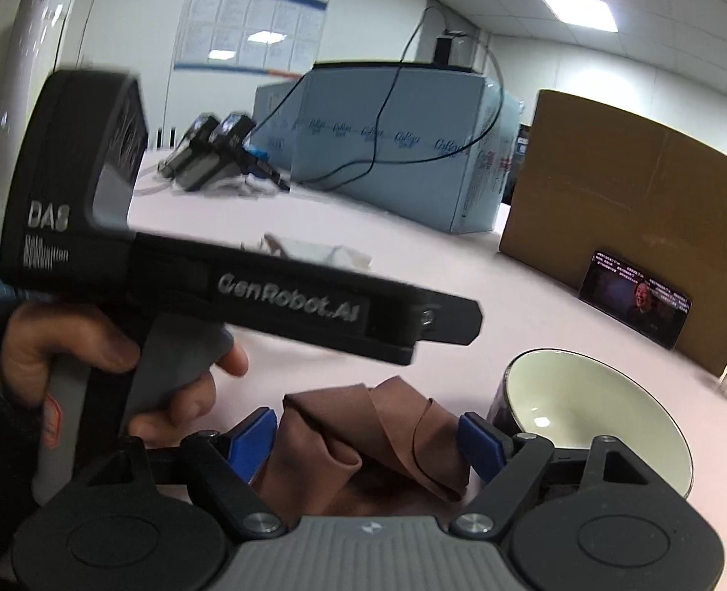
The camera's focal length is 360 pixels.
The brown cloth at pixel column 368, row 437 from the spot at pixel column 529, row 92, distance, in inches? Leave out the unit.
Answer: 185.6
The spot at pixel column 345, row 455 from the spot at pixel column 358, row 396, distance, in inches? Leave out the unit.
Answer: 0.9
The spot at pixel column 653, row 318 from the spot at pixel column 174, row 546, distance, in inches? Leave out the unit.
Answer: 21.5
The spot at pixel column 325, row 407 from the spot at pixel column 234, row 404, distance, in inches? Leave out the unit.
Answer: 3.4
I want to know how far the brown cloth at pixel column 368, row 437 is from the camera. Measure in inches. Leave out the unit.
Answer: 4.8
